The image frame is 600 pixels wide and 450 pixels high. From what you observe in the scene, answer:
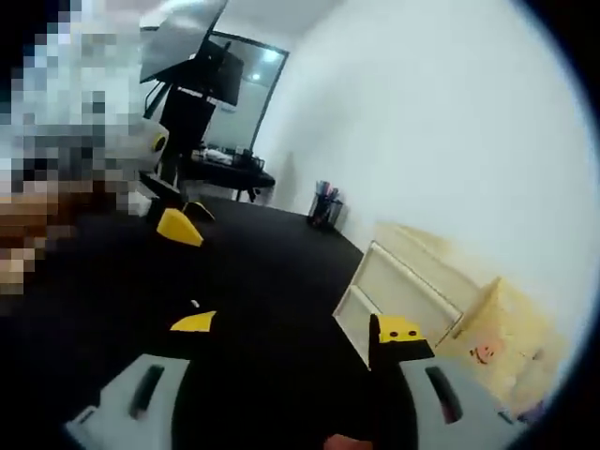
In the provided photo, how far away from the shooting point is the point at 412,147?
16.21 inches

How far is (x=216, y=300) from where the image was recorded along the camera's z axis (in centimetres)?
20.8

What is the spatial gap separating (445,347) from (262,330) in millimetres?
183

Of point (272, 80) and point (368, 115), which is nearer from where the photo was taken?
point (368, 115)

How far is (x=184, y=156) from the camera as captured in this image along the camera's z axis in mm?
871

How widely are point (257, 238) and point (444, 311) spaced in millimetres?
352

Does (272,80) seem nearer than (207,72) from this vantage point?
No

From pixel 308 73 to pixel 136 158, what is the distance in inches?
55.44

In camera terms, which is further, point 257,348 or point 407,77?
point 407,77

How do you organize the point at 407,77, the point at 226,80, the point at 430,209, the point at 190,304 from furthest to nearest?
the point at 226,80
the point at 407,77
the point at 430,209
the point at 190,304

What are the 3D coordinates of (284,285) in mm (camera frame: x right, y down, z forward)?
(-20, 89, 285)

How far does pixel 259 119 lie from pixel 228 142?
0.464m

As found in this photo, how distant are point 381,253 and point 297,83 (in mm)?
1564

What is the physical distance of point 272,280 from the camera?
286 millimetres

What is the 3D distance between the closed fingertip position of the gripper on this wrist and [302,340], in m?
0.100

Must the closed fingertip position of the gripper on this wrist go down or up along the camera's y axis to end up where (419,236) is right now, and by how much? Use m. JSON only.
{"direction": "up", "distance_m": 0.040}

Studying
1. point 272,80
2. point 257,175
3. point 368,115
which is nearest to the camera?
point 368,115

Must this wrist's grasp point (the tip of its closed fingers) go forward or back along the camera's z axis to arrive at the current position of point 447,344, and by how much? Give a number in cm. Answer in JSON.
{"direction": "back", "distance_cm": 2.0}

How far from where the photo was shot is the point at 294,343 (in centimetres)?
18.8

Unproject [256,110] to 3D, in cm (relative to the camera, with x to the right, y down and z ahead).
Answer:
(-49.6, -137.6, 205.2)

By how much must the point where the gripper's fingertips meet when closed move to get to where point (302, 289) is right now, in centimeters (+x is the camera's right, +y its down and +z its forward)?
(-0.5, 4.2, 16.4)

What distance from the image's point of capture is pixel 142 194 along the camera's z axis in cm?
15.8

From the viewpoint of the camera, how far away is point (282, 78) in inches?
68.18

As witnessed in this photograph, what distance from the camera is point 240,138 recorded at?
214.0cm

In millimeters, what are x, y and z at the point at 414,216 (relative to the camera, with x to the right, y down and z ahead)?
(266, -21, 398)

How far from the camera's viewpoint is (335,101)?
30.27 inches

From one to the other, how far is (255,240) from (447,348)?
362 millimetres
